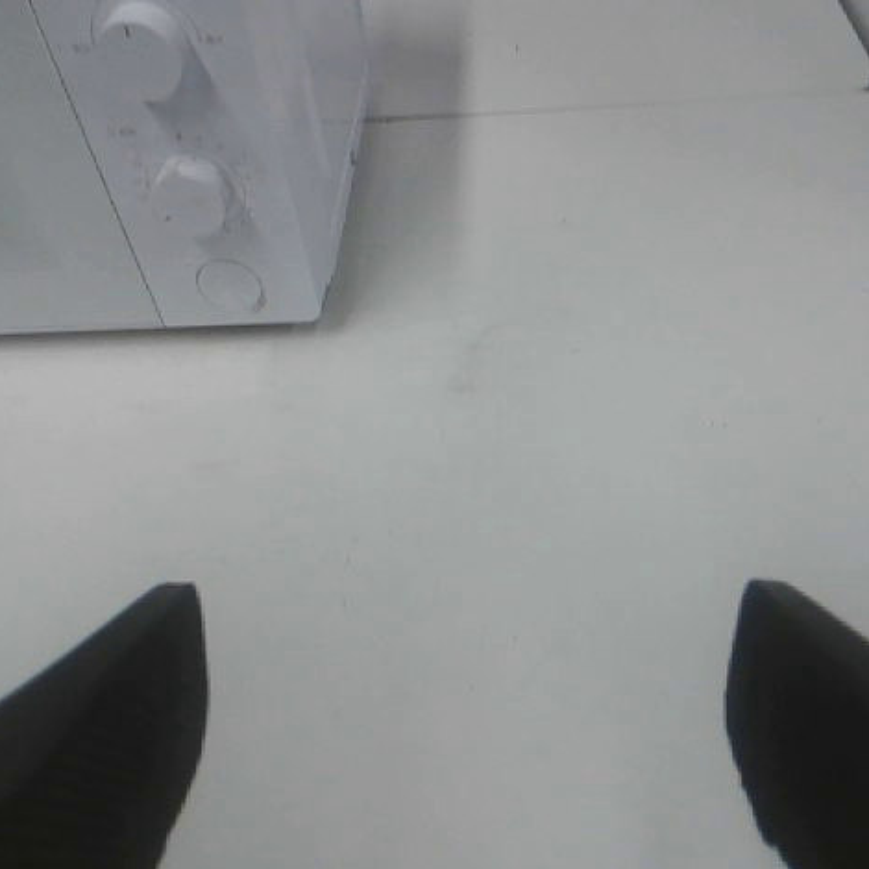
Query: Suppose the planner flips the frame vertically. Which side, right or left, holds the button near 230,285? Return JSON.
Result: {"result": "left"}
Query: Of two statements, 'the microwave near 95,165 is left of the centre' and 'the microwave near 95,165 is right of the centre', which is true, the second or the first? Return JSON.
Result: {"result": "the first"}
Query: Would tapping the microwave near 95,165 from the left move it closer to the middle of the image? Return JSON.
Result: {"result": "yes"}
